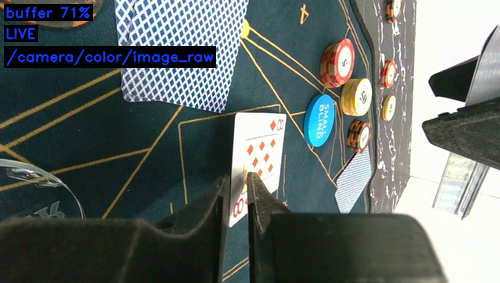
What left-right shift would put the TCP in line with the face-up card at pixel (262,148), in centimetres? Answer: 1.6 right
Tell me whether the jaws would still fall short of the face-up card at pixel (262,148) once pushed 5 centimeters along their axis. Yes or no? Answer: No.
